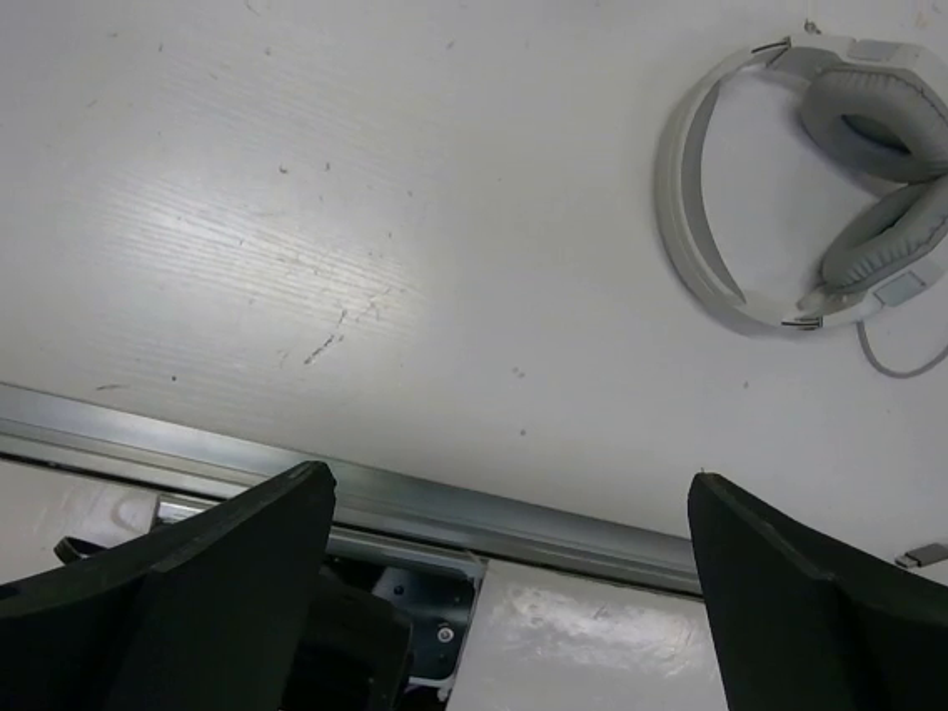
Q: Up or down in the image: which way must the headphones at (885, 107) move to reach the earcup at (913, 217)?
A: Down
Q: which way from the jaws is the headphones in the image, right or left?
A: Right
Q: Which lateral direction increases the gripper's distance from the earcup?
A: Left
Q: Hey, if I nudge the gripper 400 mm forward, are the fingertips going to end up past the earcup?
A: Yes
